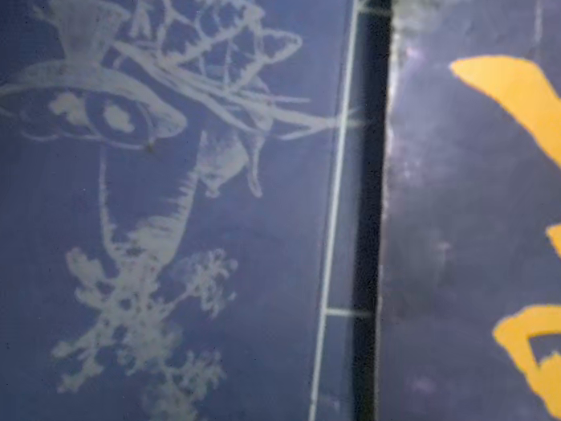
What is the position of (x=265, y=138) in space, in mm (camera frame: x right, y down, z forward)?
(-2, -11, 85)

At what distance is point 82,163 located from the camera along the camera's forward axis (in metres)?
0.094

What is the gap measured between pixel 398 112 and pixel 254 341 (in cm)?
4.1

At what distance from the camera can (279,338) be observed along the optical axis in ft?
0.288

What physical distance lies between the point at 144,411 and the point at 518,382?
5.9 centimetres

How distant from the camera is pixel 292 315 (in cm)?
8.7

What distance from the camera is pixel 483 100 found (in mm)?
81

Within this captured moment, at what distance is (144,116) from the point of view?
9.3 centimetres

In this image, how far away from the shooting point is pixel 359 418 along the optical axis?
0.088m

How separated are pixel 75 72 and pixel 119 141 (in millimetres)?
13

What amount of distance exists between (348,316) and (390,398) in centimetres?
1.4

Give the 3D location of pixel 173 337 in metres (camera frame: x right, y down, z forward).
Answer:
(-0.016, 0.018, 0.088)

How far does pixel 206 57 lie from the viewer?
0.092 meters

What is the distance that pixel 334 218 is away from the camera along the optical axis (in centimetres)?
8.6
